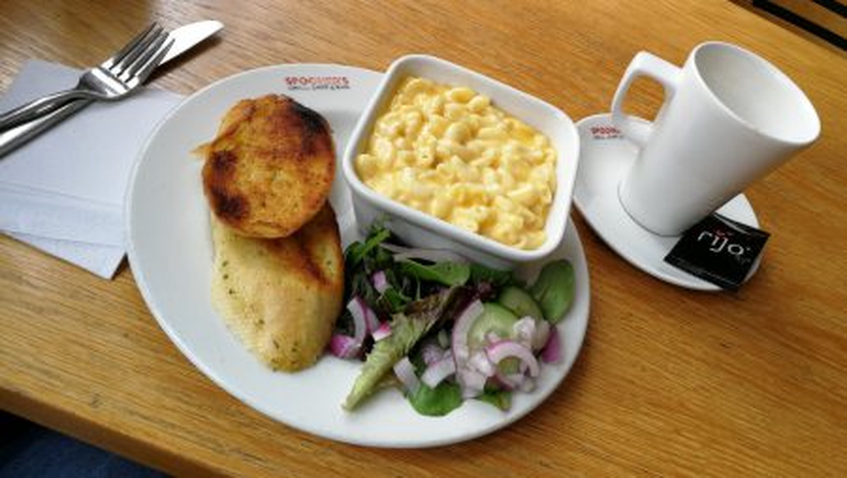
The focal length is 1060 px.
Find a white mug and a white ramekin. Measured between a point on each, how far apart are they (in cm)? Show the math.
White mug: at (708, 134), depth ~ 61.7 cm
White ramekin: at (435, 226), depth ~ 58.3 cm
Difference in the image plane ~ 16.9 cm
Depth difference = 61.7 - 58.3 = 3.4 cm
Distance = sqrt(difference in the image plane**2 + depth difference**2) = sqrt(16.9**2 + 3.4**2) = 17.2 cm
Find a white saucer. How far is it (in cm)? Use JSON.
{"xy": [616, 219], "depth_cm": 69.4}
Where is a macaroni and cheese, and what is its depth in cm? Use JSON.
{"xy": [462, 162], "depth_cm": 61.6}
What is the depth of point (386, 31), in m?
0.775
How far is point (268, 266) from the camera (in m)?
0.579
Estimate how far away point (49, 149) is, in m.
0.622
